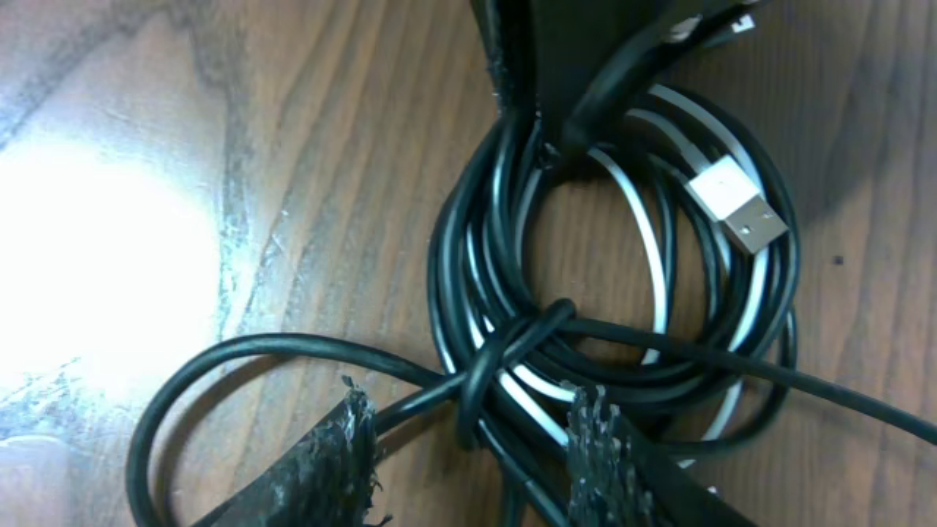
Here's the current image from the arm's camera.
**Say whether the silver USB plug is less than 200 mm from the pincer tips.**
Yes.

